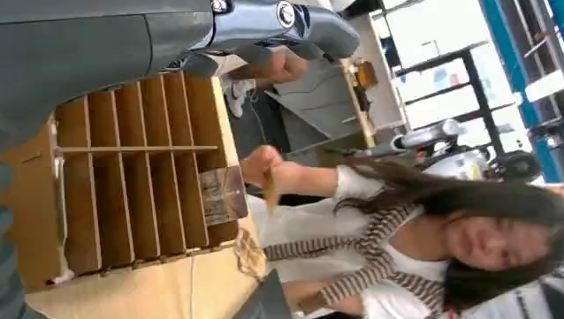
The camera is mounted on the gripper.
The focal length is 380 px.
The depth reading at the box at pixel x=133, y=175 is 348 millimetres.
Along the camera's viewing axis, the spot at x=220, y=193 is 382 millimetres out.
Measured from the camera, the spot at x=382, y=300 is 787 millimetres away.
